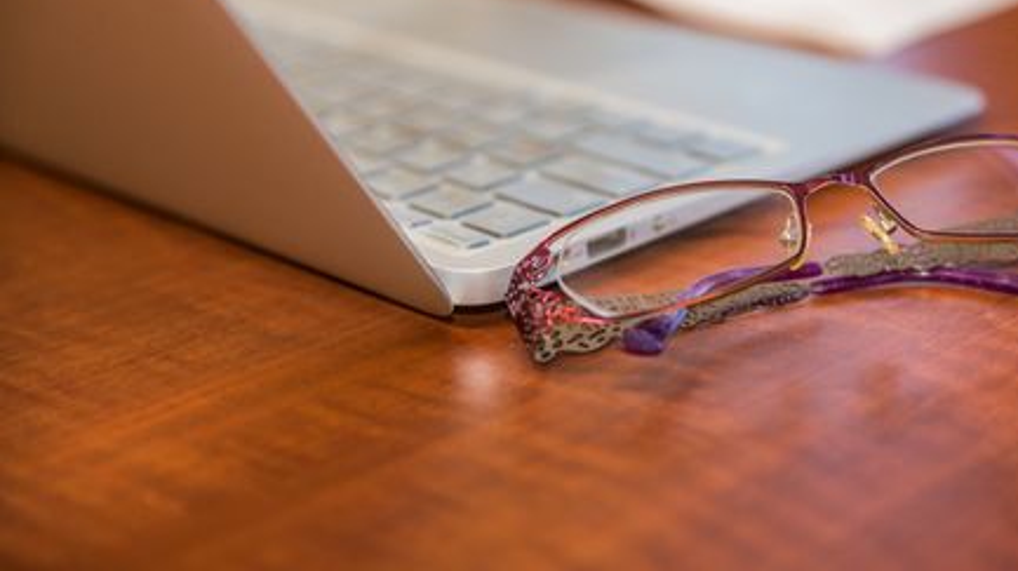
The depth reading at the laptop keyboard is 638 millimeters.
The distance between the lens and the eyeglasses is 592 millimeters.
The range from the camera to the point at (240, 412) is 527 millimeters.
